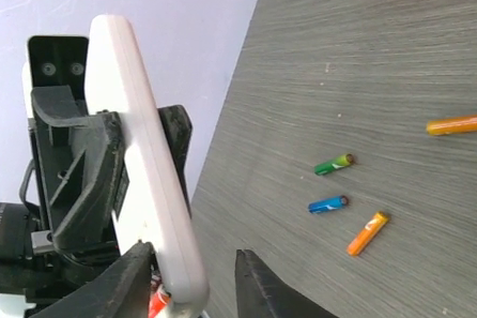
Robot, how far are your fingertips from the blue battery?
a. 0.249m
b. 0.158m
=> a
